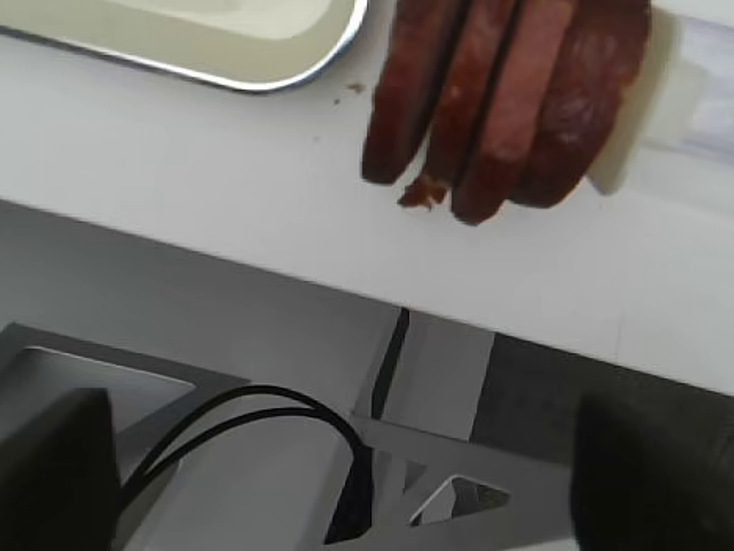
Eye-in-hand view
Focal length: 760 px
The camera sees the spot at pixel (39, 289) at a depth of 505 mm.
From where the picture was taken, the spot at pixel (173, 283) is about 521 mm away.
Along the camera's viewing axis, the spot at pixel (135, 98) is 225 mm out.
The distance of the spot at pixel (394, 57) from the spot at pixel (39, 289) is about 426 mm.
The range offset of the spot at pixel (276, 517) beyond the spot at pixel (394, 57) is 274 mm.
